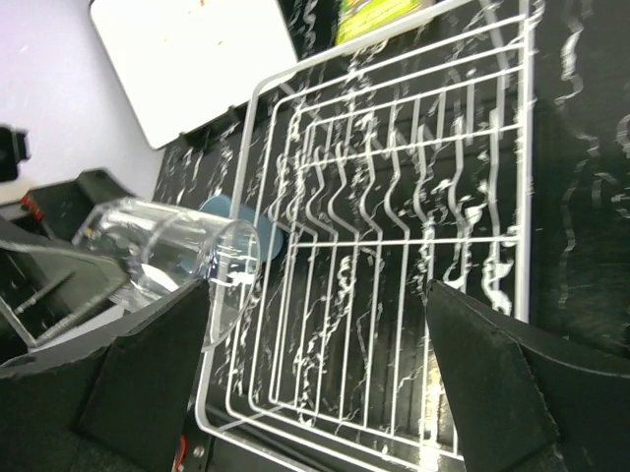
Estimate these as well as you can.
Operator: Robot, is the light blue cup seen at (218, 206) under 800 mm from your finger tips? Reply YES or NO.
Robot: YES
